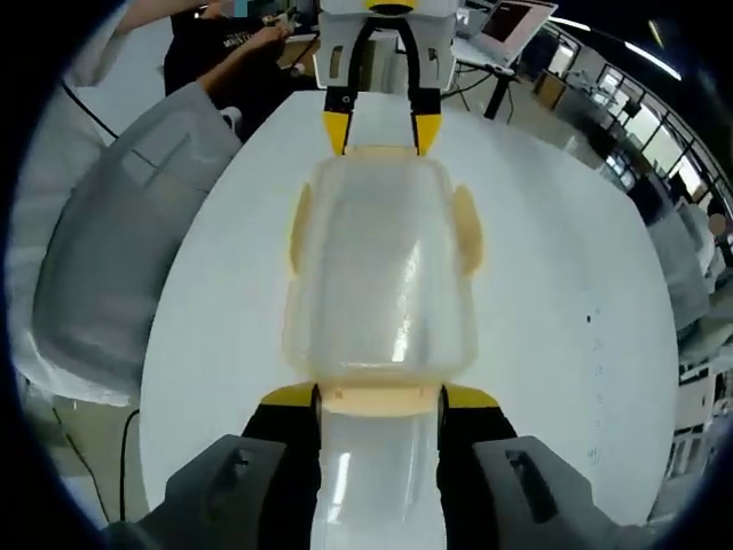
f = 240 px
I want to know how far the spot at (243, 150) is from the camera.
331 millimeters
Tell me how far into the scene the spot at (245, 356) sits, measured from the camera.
204 millimeters
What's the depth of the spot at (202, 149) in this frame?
272 millimeters
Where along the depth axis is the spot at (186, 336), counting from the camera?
202 millimeters
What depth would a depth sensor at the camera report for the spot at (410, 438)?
187 millimeters
